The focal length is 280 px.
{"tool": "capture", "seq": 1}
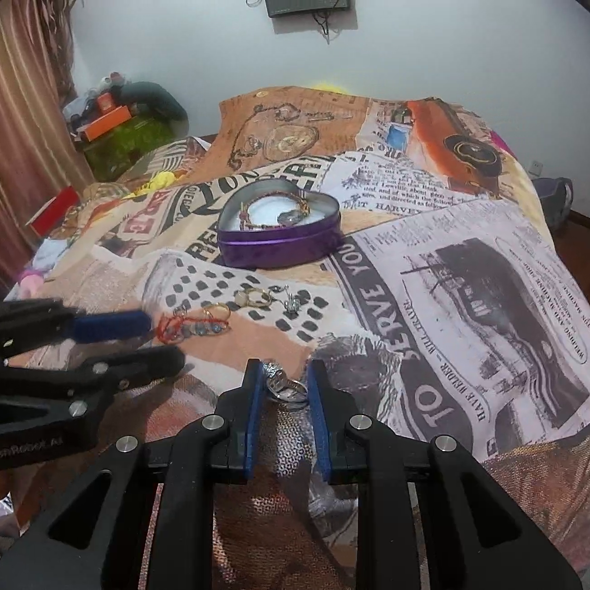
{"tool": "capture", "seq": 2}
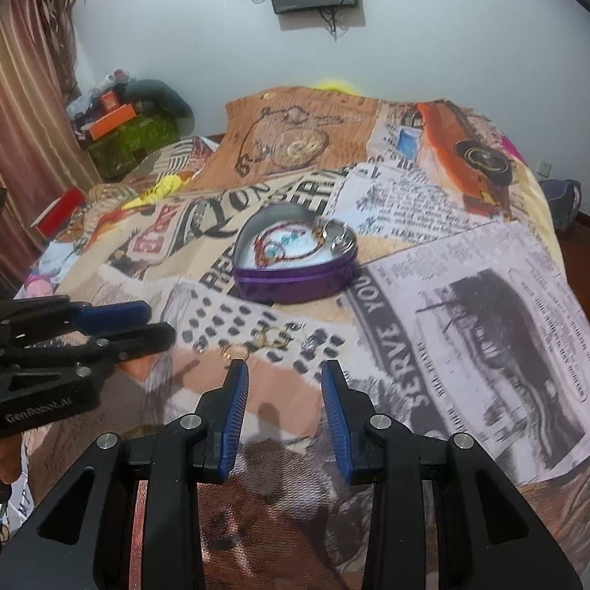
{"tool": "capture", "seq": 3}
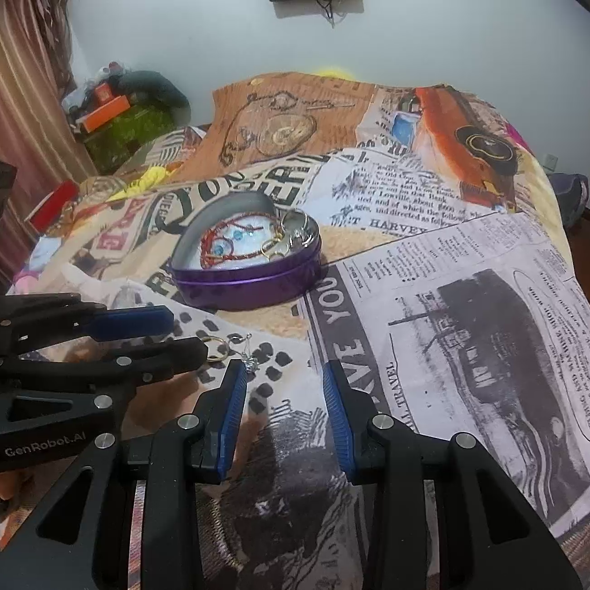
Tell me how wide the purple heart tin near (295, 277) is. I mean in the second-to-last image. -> 9.7 cm
